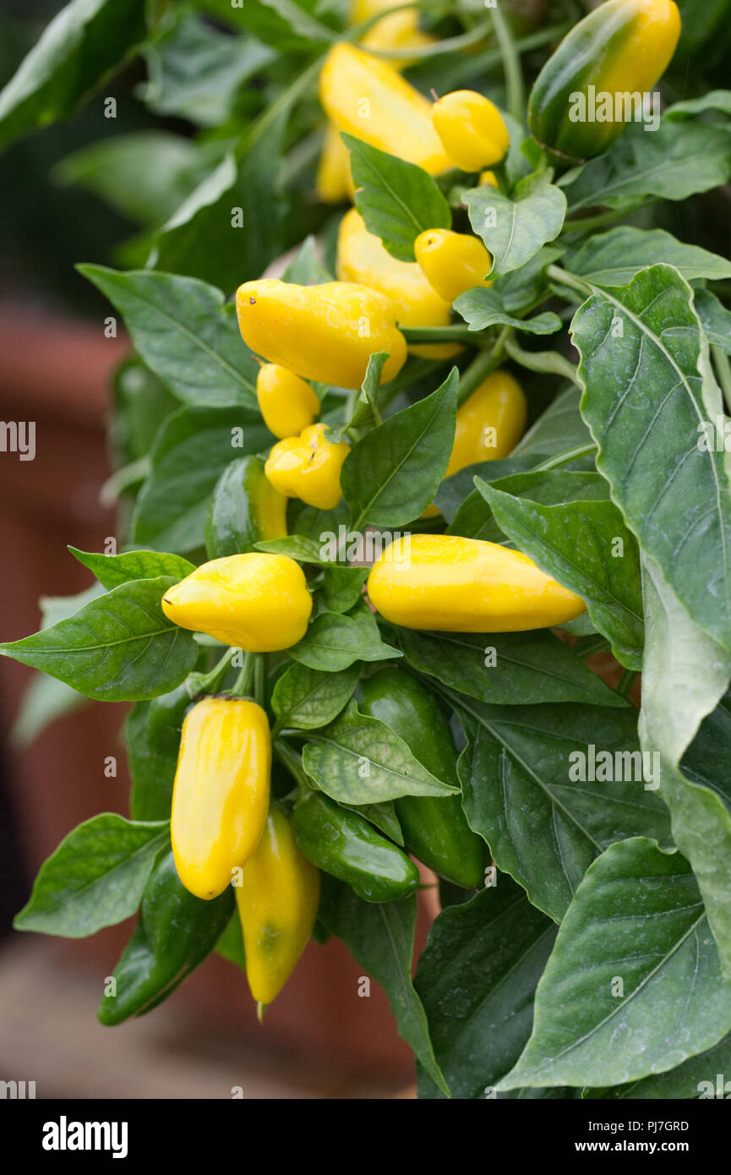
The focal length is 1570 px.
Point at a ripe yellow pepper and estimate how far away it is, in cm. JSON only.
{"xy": [466, 587], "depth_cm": 40.4}
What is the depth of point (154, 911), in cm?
44.7
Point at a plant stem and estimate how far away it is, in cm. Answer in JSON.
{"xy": [482, 367], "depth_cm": 46.4}
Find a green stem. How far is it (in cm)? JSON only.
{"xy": [443, 335], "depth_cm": 45.4}
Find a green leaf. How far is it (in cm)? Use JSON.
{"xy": [553, 791], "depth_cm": 42.7}
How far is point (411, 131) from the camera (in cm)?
50.8
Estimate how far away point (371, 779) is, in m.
0.405
